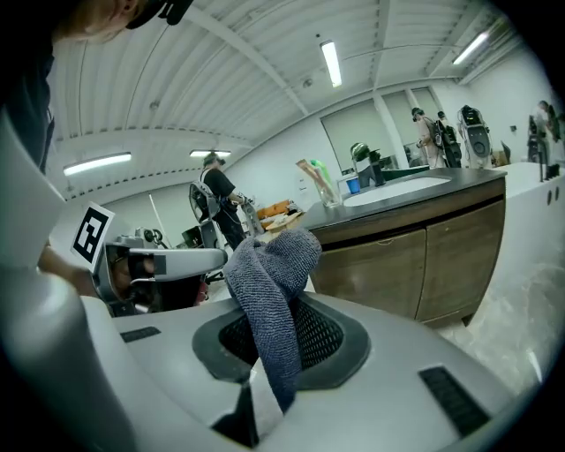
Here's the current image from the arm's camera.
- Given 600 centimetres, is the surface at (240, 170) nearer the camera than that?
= yep
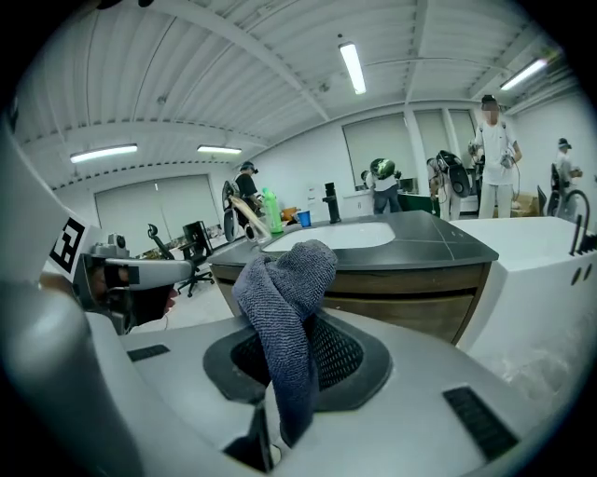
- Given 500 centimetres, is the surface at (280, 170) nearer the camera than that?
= yep
